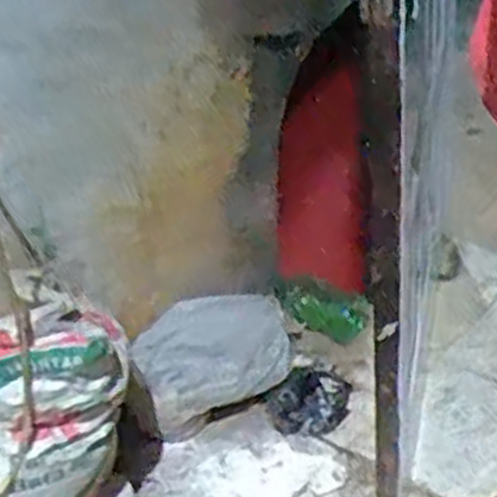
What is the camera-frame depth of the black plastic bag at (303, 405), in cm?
155.5
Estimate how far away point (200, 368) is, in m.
1.46
